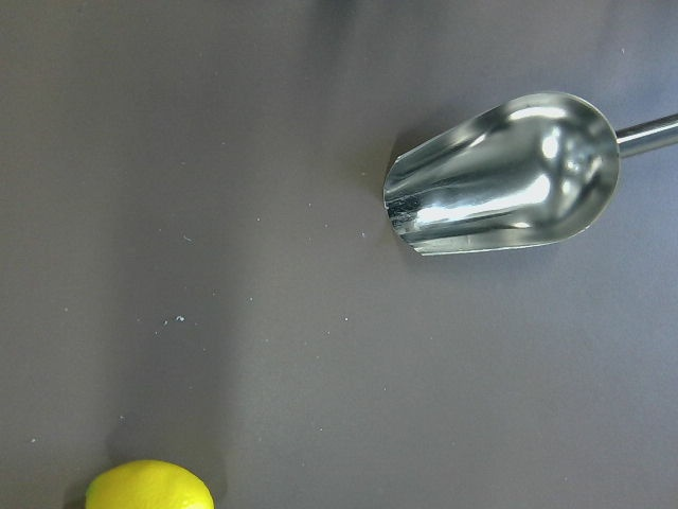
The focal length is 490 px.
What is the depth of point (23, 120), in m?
0.33
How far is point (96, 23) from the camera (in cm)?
32.4
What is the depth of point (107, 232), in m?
0.34
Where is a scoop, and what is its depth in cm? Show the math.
Pixel: (498, 175)
Edge pixels: (397, 234), (632, 126)
Apparent span = sqrt((632 - 397)^2 + (234 - 126)^2) = 259 px
Actual span: about 16.7 cm
Distance from the camera = focal length * actual span / apparent span = 490 * 16.7 / 259 = 31.6 cm
